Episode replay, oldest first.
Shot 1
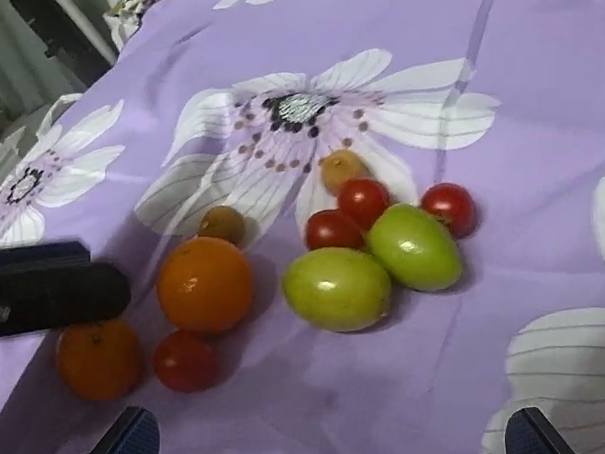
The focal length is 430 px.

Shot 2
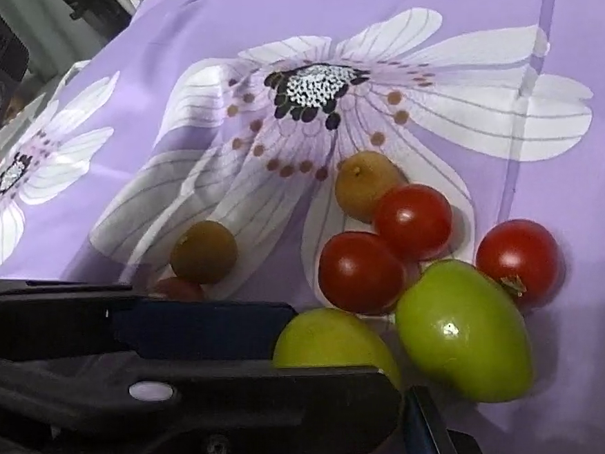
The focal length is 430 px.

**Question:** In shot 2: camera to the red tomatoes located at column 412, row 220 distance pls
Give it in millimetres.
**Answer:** Approx. 139 millimeters.

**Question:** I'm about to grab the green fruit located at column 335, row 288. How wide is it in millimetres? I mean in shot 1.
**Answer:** Approx. 48 millimeters.

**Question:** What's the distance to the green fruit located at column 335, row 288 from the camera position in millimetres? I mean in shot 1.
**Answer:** Approx. 172 millimeters.

